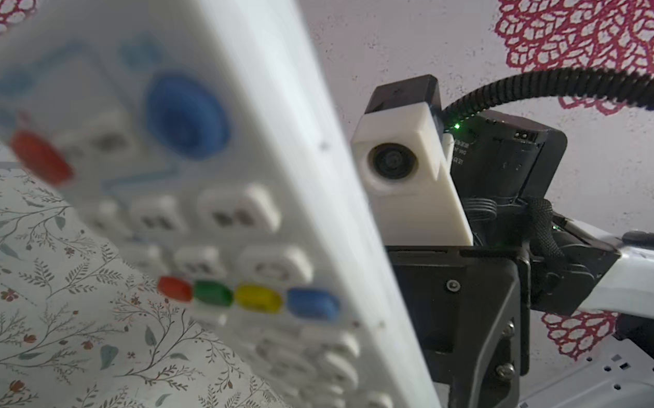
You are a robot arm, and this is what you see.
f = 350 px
**Question:** Depth-wise, which is further back, the spot at (490, 208) or the spot at (446, 65)? Return JSON.
**Answer:** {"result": "spot at (446, 65)"}

**Question:** distance from camera to the spot at (609, 346)? In meters, please. Return JSON.
**Answer:** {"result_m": 0.409}

**Question:** At what distance from the camera does the spot at (521, 346) appear? In meters, please. Return JSON.
**Answer:** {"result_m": 0.174}

**Question:** How far away from the viewer does the spot at (472, 156) sit? In meters, please. Return JSON.
**Answer:** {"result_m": 0.233}

**Question:** Which has the lower depth value, the spot at (481, 153) or the spot at (599, 259)? Return JSON.
**Answer:** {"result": "spot at (481, 153)"}

